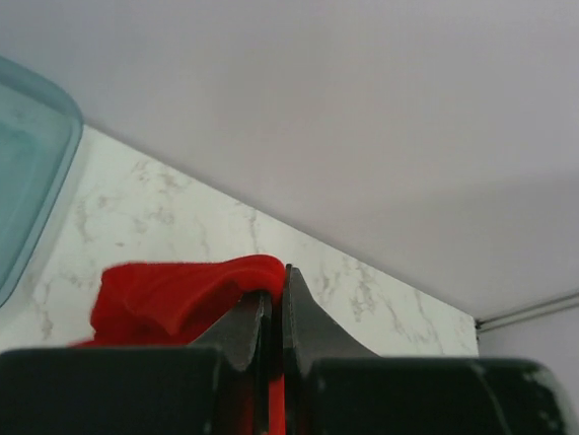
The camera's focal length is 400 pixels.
Q1. How far is pixel (310, 31) from where the picture was taken?
A1. about 47.2 centimeters

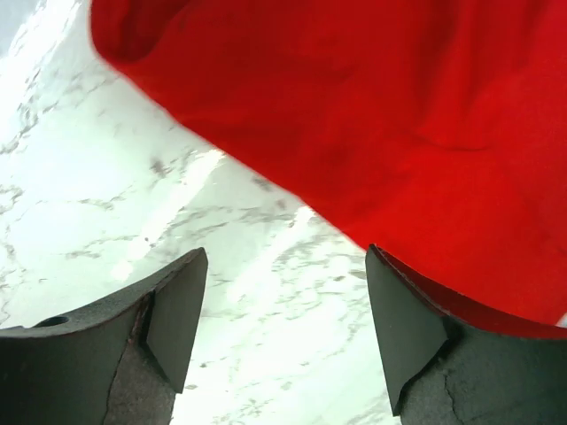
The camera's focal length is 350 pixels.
Q2. How far is pixel (433, 282) from where the picture was taken?
A2. about 10.4 centimeters

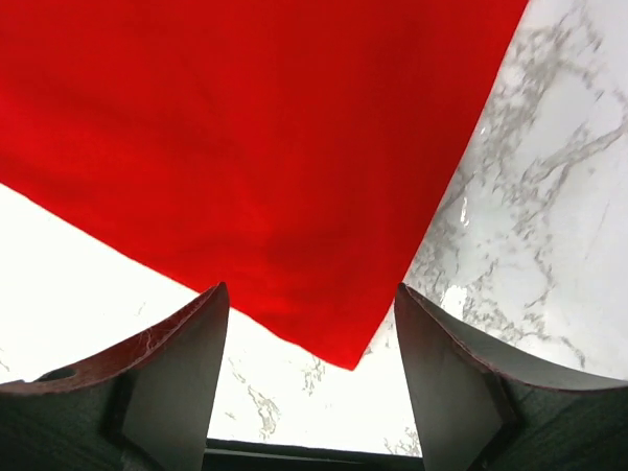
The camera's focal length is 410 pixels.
Q3. How far is pixel (26, 439) from where the picture was taken?
A3. about 5.0 centimeters

